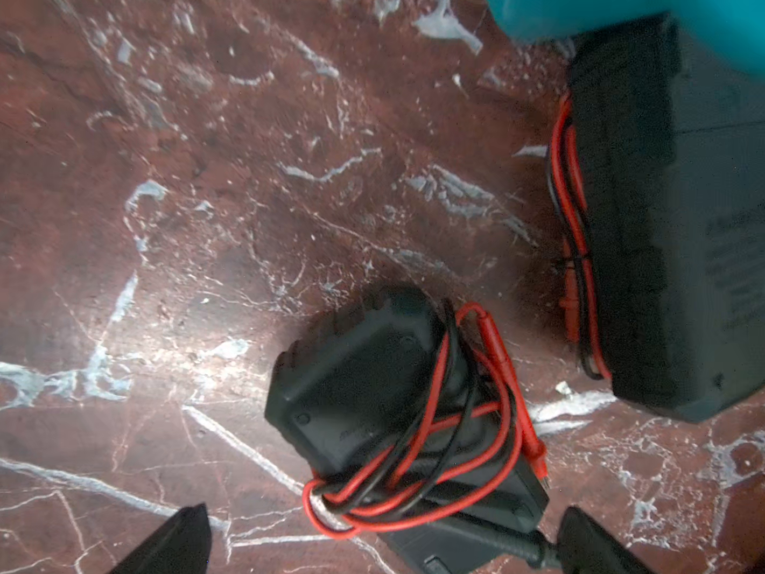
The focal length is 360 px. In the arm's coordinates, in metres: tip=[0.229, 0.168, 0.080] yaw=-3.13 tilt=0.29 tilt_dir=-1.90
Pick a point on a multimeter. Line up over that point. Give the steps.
Multimeter: pixel (374, 403)
Going straight down, the gripper lands at: (373, 471)
Error right in the picture: about 0.001 m
Error up in the picture: about 0.020 m
Picture right, in the arm's axes = (cos(yaw), sin(yaw)) = (cos(-3.13), sin(-3.13)) = (-1.000, -0.012)
Picture up, in the arm's axes = (-sin(yaw), cos(yaw)) = (0.012, -1.000)
Move = error right * picture right + error up * picture up = 0.001 * (-1.000, -0.012) + 0.020 * (0.012, -1.000) = (-0.001, -0.020) m
New position = tip + move = (0.229, 0.168) + (-0.001, -0.020) = (0.228, 0.148) m
Distance to move = sqrt((-0.001)^2 + (-0.020)^2) = 0.02002 m
Lined up before the move (within 0.02 m)? 0.02002 >= 0.02, so no
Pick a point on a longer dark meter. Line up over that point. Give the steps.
Longer dark meter: pixel (681, 224)
Going straight down, the gripper lands at: (373, 471)
Error right in the picture: about 0.089 m
Error up in the picture: about 0.074 m
Picture right, in the arm's axes = (cos(yaw), sin(yaw)) = (cos(-3.13), sin(-3.13)) = (-1.000, -0.012)
Picture up, in the arm's axes = (-sin(yaw), cos(yaw)) = (0.012, -1.000)
Move = error right * picture right + error up * picture up = 0.089 * (-1.000, -0.012) + 0.074 * (0.012, -1.000) = (-0.088, -0.075) m
New position = tip + move = (0.229, 0.168) + (-0.088, -0.075) = (0.141, 0.093) m
Distance to move = sqrt((-0.088)^2 + (-0.075)^2) = 0.116 m
Lined up before the move (within 0.02 m)? 0.116 >= 0.02, so no
